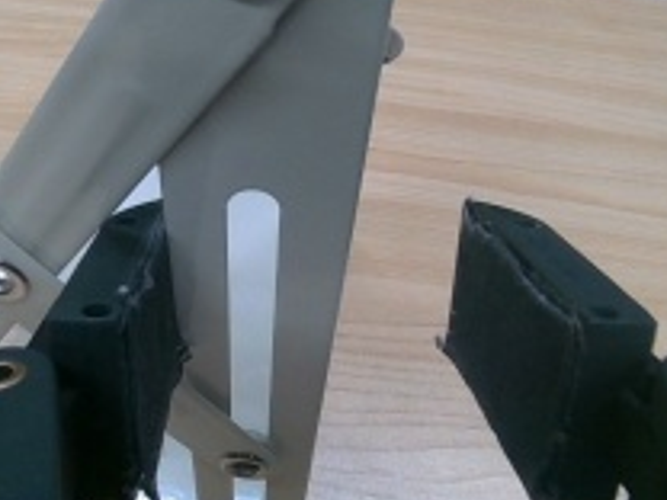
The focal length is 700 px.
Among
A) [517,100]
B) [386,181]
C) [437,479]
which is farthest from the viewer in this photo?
[517,100]

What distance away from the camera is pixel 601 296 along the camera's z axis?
79 mm

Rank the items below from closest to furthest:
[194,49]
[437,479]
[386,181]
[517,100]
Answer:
[194,49] → [437,479] → [386,181] → [517,100]

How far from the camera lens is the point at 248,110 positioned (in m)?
0.07

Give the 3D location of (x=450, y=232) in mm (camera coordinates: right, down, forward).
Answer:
(40, -6, 251)

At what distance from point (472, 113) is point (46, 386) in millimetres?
264

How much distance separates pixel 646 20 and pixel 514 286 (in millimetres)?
339

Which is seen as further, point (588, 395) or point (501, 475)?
point (501, 475)

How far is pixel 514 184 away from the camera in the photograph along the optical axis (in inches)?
10.74

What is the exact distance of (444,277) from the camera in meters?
0.24

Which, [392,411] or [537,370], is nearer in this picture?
[537,370]

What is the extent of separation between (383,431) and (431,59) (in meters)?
0.20

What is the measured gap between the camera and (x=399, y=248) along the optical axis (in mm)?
242

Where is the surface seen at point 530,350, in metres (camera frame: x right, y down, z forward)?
(0.023, 0.012, 0.084)

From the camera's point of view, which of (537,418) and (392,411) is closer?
(537,418)

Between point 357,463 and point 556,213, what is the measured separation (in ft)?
0.42

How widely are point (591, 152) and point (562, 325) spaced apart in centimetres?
23.3

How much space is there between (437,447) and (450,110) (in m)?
0.16

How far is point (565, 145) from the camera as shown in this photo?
0.29 metres

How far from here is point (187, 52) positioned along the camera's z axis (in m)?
0.07

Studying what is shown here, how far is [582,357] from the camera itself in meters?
0.07

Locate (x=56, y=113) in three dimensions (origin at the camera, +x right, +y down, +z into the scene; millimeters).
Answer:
(-29, -14, 71)

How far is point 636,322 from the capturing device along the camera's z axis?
7.4 centimetres
